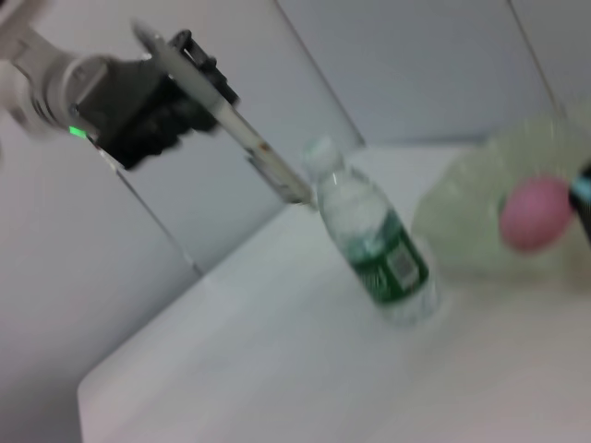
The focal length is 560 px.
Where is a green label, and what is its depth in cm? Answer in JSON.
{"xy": [392, 274], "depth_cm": 47.3}
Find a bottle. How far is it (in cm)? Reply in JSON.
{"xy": [366, 230], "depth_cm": 46.2}
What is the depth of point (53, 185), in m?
0.800
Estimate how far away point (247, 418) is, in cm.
52.5
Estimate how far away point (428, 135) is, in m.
0.799
